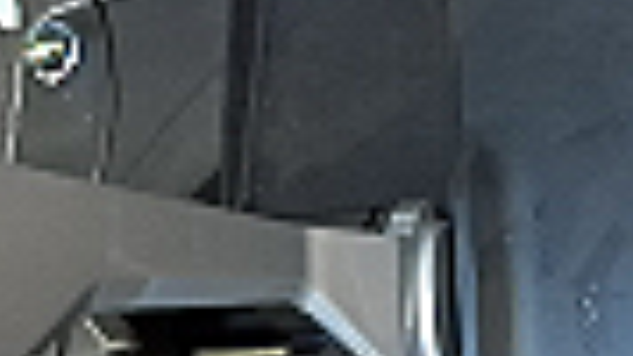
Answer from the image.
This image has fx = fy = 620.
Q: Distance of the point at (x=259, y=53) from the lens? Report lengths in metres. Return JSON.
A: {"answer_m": 0.554}
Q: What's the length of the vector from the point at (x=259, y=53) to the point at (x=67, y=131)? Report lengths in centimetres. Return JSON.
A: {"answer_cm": 18.3}
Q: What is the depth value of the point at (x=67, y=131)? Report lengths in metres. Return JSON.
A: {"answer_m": 0.575}
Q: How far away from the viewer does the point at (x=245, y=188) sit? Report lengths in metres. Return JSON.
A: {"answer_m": 0.507}
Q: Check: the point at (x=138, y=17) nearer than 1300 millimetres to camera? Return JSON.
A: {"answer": true}
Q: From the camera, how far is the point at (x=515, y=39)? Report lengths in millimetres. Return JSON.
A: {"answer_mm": 424}
